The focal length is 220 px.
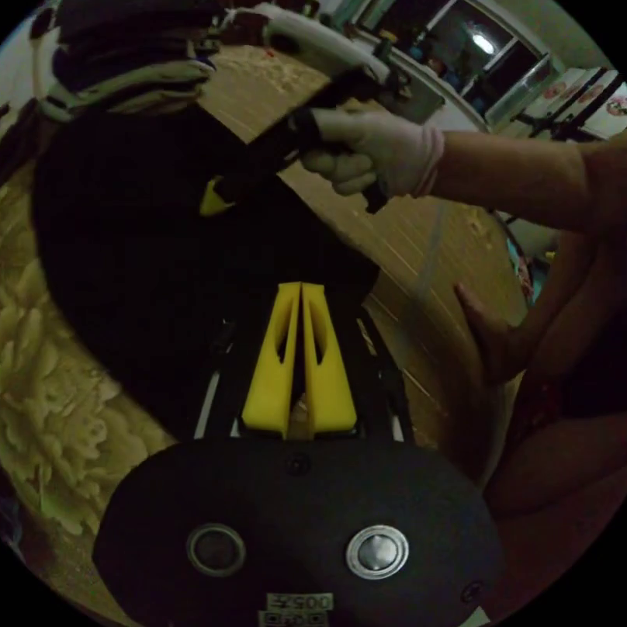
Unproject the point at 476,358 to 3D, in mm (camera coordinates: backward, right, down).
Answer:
(-358, 322, 91)

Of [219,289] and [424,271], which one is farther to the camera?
[424,271]

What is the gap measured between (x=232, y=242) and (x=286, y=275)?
64 millimetres

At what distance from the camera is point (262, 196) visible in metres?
0.225

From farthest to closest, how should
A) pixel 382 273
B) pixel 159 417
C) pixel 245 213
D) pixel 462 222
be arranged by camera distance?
pixel 462 222 → pixel 382 273 → pixel 245 213 → pixel 159 417

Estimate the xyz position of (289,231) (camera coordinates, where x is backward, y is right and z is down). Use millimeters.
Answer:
(-231, -27, -91)

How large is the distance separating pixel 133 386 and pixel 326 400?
164 millimetres

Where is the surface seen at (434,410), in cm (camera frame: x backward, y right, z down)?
(-27.0, 17.4, 13.9)

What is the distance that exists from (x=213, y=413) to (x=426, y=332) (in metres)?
0.313

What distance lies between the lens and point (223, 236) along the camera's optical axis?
193 mm

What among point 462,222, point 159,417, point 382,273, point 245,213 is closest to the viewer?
point 159,417

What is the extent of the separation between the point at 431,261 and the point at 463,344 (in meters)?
0.164

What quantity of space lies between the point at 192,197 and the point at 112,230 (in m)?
0.089

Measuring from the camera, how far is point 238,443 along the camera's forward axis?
0.052m

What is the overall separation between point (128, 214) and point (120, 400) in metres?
0.171

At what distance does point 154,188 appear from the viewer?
6.55 inches

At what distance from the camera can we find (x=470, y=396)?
1.049ft

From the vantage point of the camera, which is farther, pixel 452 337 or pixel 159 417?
pixel 452 337

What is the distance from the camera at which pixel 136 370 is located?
5.38 inches

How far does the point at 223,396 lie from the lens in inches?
2.68

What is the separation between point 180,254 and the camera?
17.0cm

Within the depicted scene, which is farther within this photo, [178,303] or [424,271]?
[424,271]

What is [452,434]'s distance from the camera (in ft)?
0.906
